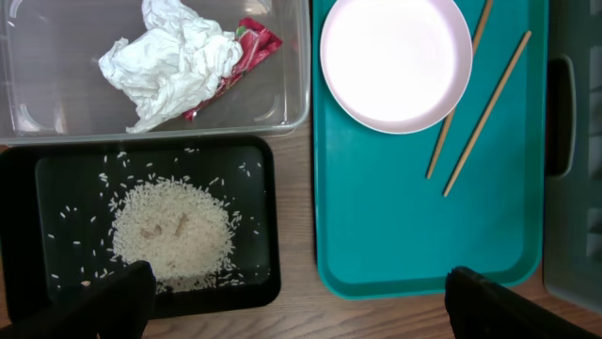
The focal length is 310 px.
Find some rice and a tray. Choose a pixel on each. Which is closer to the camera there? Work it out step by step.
Rice: pixel (169, 234), depth: about 35.1 cm
Tray: pixel (20, 217), depth: about 31.6 cm
Depths: 31.6 < 35.1
Answer: tray
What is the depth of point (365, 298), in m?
0.37
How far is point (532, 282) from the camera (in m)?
0.42
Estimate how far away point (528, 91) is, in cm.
39.8
